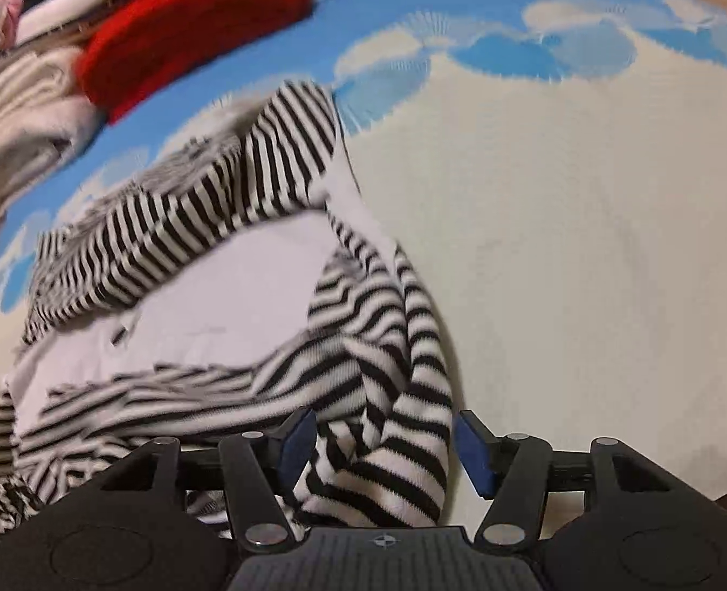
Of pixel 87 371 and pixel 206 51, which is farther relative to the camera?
pixel 206 51

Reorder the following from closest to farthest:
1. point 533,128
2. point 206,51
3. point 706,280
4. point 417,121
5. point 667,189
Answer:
point 706,280
point 667,189
point 533,128
point 417,121
point 206,51

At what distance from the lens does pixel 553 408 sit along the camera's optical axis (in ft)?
0.621

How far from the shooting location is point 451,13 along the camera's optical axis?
1.776 feet

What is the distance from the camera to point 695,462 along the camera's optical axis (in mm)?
143

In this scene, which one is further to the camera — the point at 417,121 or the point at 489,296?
the point at 417,121

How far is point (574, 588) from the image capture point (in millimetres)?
39

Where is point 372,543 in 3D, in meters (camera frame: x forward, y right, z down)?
(0.054, 0.001, 0.038)

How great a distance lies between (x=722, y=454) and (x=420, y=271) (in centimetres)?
22.3

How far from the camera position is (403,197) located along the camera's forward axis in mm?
315

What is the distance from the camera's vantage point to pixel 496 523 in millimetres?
57

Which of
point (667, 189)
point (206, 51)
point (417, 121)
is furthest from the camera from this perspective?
point (206, 51)

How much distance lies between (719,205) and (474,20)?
0.470m

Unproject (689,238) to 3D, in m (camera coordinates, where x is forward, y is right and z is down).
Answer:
(0.210, 0.223, -0.044)

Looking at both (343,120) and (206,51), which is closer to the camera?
(343,120)

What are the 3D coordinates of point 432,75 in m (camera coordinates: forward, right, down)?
(0.423, 0.078, -0.262)

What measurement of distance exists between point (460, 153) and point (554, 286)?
0.155 m

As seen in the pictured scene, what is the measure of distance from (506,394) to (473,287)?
73 millimetres

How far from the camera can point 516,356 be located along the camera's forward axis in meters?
0.213

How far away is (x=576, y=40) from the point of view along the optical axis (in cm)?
39.8

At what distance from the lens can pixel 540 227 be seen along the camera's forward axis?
25.6cm

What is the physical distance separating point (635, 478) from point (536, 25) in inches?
23.88
